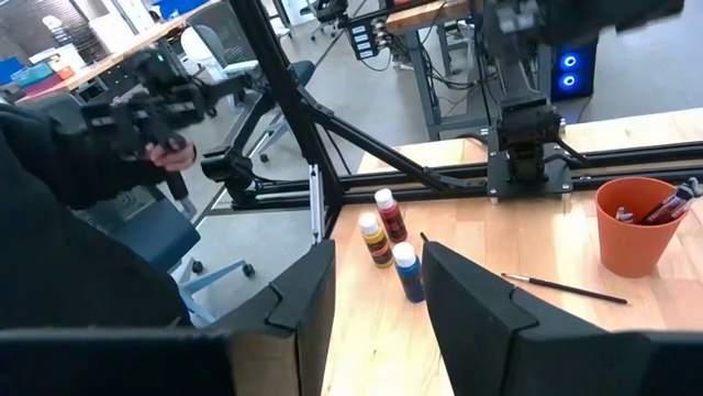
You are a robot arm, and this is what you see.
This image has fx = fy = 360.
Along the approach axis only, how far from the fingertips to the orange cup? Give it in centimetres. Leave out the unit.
25.3
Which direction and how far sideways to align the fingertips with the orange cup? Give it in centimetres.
30.1 to the right
